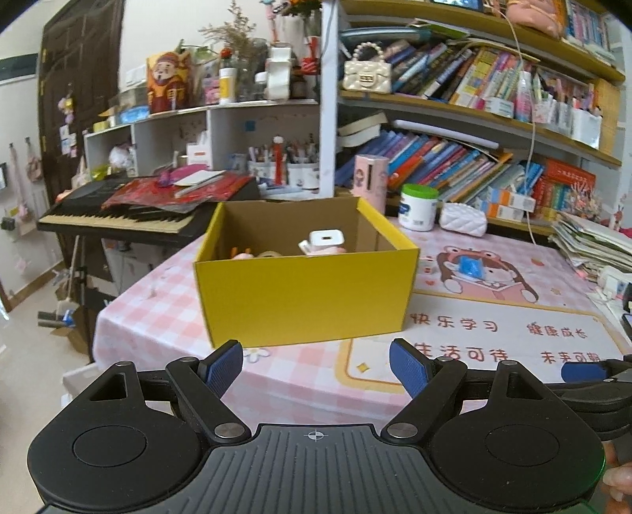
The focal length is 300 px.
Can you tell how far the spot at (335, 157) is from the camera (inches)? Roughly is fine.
32 in

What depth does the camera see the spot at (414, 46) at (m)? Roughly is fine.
0.60 m

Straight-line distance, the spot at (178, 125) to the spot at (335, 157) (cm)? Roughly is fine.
79 cm

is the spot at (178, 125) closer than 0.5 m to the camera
nope

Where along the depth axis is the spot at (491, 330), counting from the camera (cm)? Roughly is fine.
37 cm

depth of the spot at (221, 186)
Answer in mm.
756 mm

